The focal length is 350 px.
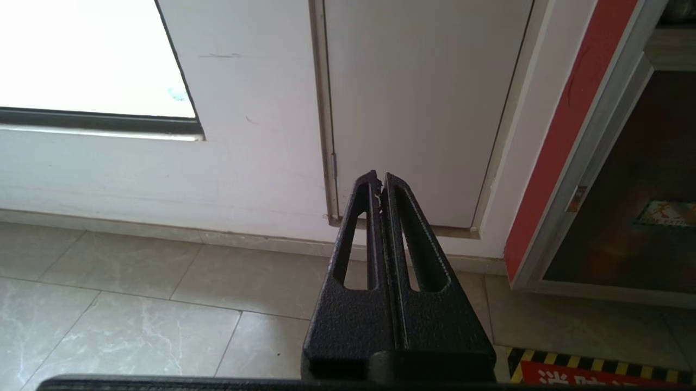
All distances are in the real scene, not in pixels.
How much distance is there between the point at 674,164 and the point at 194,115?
4.154ft

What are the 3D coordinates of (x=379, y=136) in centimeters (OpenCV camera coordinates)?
(9.0, -20.2, 110.0)

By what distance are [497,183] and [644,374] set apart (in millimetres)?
737

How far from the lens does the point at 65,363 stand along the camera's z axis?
1185 millimetres

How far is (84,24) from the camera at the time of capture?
1052 mm

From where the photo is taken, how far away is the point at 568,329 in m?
1.193

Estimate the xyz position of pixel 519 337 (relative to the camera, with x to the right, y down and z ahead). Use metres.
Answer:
(0.568, 0.458, 1.185)

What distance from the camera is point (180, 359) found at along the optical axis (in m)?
1.177

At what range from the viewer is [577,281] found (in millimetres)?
1080

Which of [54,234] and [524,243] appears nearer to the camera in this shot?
[524,243]

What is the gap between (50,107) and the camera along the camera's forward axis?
1288 mm

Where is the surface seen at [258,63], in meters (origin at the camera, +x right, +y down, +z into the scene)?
(-0.251, -0.379, 0.969)

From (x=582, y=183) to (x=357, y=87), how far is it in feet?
2.059

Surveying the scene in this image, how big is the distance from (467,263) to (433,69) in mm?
749

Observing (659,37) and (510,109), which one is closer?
(659,37)

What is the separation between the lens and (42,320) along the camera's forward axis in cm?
130.8

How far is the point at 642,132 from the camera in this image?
2.448 feet

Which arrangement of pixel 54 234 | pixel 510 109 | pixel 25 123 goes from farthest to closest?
pixel 54 234, pixel 25 123, pixel 510 109

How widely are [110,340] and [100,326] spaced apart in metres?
0.083

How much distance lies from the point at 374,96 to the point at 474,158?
366mm

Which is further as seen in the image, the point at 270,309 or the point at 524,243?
the point at 270,309

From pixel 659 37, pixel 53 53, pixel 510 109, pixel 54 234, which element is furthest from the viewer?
pixel 54 234

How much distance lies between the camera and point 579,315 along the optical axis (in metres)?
1.224
